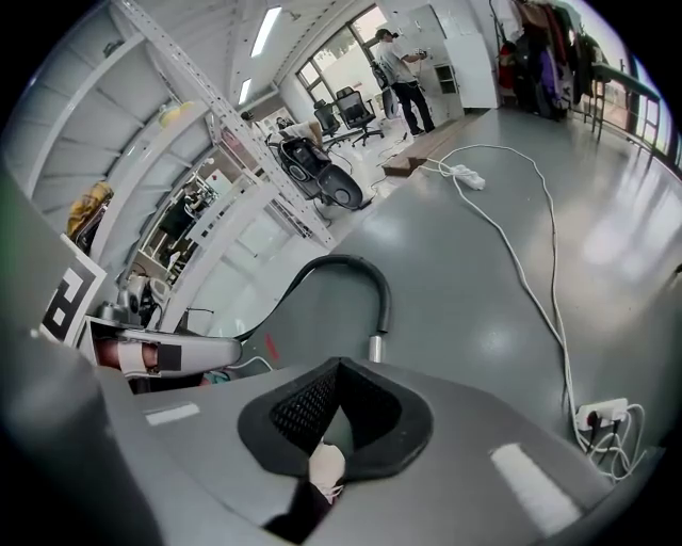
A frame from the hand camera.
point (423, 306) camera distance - 41.6cm
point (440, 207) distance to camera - 56.0cm
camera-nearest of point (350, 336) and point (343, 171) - point (350, 336)
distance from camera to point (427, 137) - 141.4cm
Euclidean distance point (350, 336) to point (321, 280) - 26.4cm
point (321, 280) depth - 64.7cm
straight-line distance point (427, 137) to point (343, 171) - 122.9cm
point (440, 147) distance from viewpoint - 100.0cm
